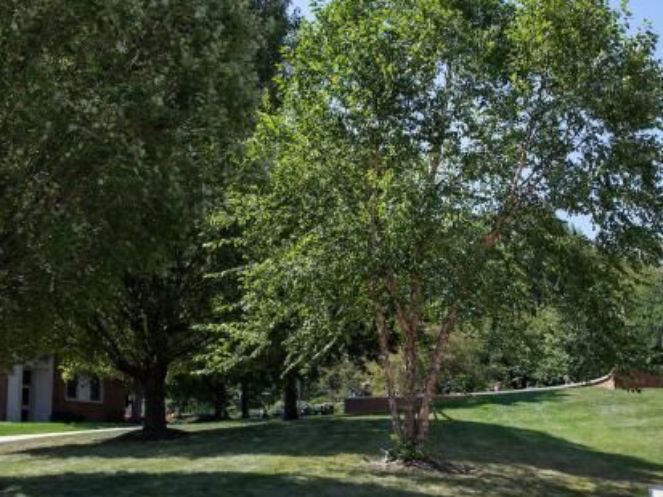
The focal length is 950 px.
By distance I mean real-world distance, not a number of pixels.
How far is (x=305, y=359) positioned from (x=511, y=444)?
6.50 meters

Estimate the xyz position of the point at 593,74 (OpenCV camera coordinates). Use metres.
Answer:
(5.11, -3.41, 18.72)

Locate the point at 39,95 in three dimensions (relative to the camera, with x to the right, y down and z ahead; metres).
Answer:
(-4.09, -2.14, 13.28)

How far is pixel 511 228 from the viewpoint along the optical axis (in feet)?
64.0

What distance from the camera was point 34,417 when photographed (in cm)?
4671

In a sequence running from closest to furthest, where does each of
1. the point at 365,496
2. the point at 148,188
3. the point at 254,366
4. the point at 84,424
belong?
the point at 148,188, the point at 365,496, the point at 254,366, the point at 84,424

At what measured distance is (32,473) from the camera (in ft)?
62.1

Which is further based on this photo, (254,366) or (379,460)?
(254,366)

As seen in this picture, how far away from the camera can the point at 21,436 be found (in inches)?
1291

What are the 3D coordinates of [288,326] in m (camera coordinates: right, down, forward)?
(-1.14, 2.03, 24.88)

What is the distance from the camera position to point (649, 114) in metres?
19.2

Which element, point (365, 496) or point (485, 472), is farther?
point (485, 472)

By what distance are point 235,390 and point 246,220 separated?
1983 cm

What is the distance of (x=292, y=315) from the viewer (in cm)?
1988

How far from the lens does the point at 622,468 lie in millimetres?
22778

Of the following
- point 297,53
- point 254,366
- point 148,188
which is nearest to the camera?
point 148,188

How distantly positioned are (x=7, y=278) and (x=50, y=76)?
3.44 m

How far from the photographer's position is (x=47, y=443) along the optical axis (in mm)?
27716

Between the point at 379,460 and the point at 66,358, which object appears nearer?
the point at 379,460

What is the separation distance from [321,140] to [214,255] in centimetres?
827

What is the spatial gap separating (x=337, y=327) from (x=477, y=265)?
132 inches

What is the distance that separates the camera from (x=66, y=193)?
1398cm

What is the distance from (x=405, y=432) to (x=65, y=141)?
34.8 ft
